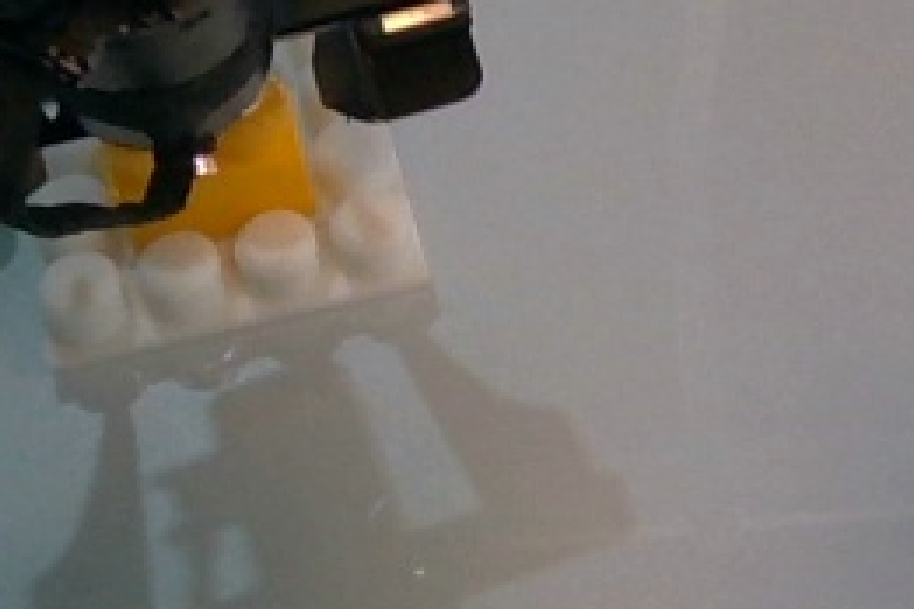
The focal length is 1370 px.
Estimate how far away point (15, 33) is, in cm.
22.3
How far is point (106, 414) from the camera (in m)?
0.454
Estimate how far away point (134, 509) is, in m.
0.428
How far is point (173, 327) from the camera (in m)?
0.447
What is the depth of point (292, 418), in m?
0.456
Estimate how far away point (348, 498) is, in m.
0.451
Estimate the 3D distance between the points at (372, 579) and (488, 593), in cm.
5.7
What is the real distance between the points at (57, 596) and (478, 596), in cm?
12.8
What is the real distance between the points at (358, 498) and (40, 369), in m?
0.117
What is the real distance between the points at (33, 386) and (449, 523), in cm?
14.9
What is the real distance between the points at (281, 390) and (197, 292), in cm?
4.5
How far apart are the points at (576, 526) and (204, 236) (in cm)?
15.5
